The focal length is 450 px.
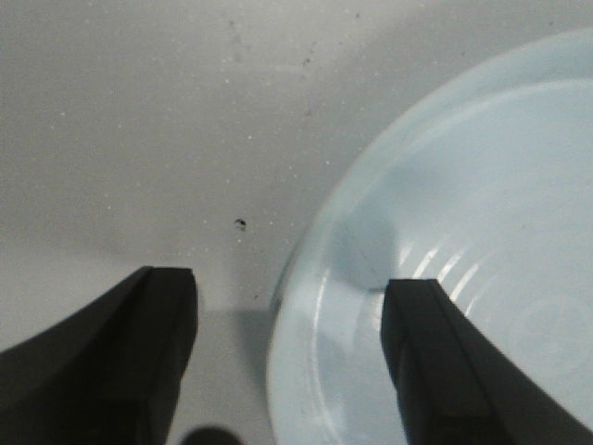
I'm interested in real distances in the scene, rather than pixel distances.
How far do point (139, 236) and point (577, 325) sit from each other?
0.464ft

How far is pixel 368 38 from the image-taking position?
0.127 m

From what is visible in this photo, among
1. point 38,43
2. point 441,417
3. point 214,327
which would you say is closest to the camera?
point 441,417

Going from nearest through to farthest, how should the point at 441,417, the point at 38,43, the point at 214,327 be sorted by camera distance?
the point at 441,417 → the point at 38,43 → the point at 214,327

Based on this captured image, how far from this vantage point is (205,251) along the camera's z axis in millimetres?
137

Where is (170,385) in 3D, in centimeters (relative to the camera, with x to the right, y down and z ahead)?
(-2.4, 3.5, 8.6)

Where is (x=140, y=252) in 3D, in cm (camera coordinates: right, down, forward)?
(-4.7, 1.5, 13.6)

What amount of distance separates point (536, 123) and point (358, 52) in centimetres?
5.6

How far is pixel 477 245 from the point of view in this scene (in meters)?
0.139

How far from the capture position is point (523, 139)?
0.133m

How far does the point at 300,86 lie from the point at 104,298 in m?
0.075

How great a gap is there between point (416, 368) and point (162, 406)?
0.046 metres

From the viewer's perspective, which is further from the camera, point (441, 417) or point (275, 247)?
point (275, 247)

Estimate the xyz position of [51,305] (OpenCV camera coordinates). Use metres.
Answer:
(-0.074, 0.031, 0.138)

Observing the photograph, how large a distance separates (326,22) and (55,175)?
87mm

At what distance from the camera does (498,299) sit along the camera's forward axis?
0.472 ft

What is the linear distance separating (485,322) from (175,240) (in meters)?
0.100

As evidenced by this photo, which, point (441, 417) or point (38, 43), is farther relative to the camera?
point (38, 43)

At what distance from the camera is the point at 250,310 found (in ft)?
0.466

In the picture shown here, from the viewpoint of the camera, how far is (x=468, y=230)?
0.453 feet

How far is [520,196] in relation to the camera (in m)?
0.137

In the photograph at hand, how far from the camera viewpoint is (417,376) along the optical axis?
8.3cm

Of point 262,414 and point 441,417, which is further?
point 262,414
